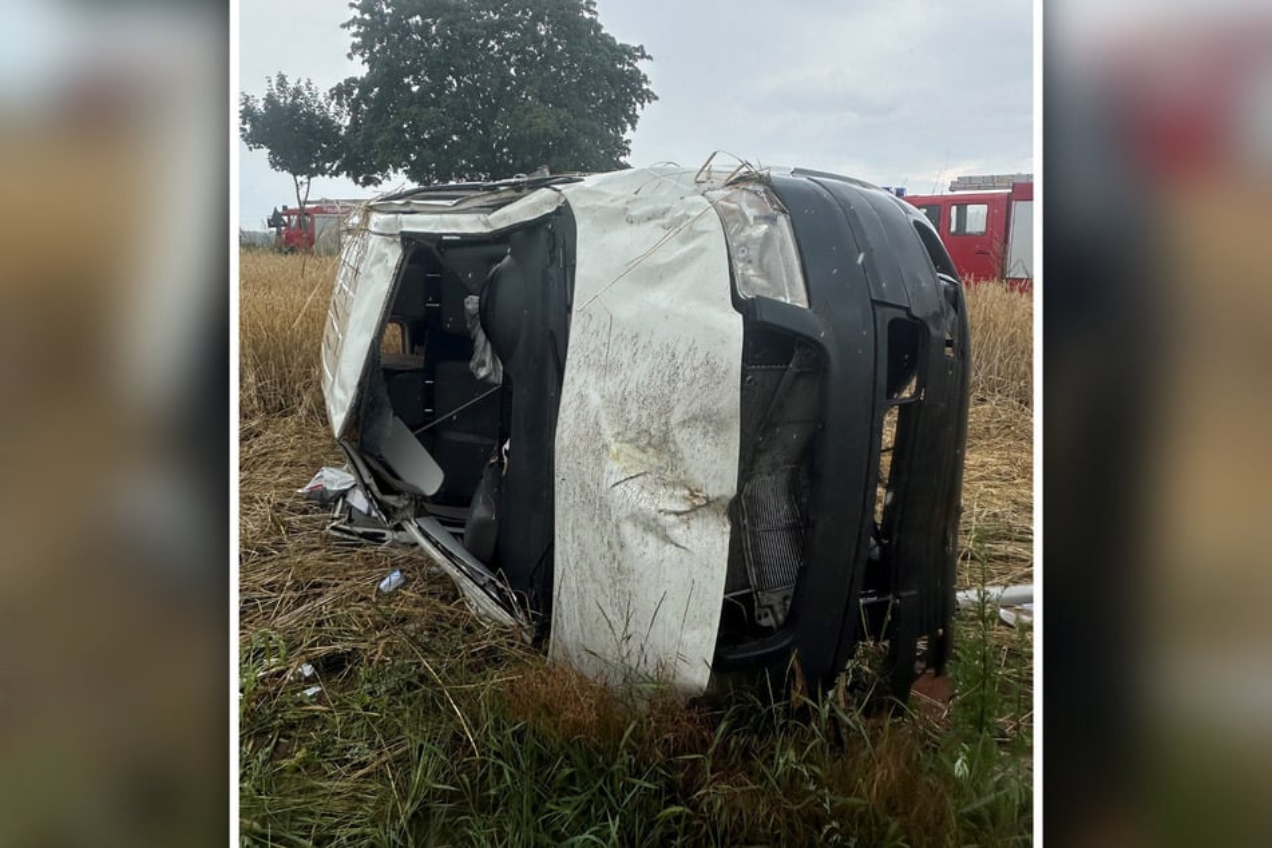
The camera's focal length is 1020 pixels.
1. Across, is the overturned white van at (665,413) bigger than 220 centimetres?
No.
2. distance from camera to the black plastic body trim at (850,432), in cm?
320.5 centimetres.
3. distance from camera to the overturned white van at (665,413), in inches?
127.9 inches.
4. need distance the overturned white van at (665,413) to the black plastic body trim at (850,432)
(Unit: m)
0.586 metres.
